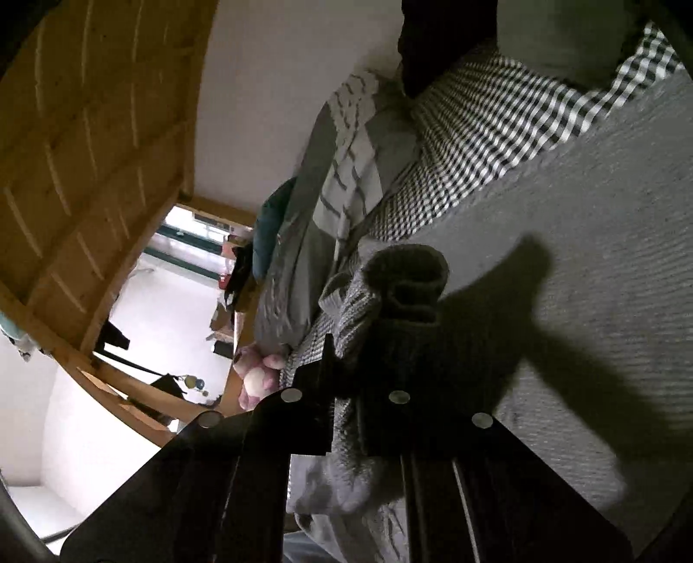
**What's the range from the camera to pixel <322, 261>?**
62.9 cm

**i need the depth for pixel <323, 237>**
59.6 cm

